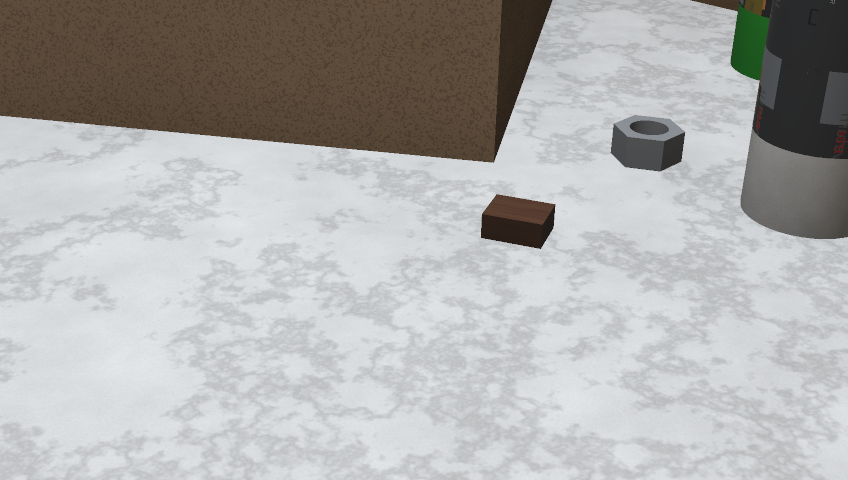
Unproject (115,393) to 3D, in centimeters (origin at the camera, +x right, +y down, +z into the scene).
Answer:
(-11.0, 5.5, 40.6)

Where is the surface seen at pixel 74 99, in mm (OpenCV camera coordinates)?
(-191, -77, 624)

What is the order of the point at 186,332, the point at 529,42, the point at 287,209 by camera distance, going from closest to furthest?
the point at 186,332 < the point at 287,209 < the point at 529,42

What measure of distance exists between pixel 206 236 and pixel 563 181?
0.592 feet

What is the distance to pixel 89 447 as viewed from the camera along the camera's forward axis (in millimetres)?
379

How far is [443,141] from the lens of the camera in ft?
1.94

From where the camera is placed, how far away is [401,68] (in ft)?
1.90

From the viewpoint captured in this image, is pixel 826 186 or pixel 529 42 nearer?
pixel 826 186

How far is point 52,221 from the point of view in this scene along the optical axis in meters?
0.52

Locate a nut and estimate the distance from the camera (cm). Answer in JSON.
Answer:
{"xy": [647, 143], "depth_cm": 58.0}

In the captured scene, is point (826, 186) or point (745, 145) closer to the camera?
point (826, 186)

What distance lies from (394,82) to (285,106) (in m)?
0.06

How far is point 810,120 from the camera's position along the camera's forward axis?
49.8cm

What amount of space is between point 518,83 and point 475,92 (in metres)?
0.10

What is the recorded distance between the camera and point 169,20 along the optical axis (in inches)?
23.28

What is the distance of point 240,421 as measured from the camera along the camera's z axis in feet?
1.29

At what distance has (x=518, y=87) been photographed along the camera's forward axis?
677 millimetres

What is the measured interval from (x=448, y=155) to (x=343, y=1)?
0.313 feet
